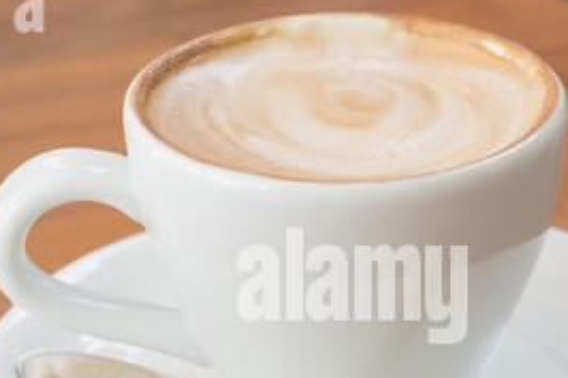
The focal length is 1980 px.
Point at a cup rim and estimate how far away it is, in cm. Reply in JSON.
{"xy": [411, 20], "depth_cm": 44.1}
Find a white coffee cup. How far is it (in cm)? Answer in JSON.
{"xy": [263, 212], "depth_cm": 36.8}
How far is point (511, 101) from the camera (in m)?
0.413
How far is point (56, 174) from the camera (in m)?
0.399
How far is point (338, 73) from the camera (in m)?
0.430
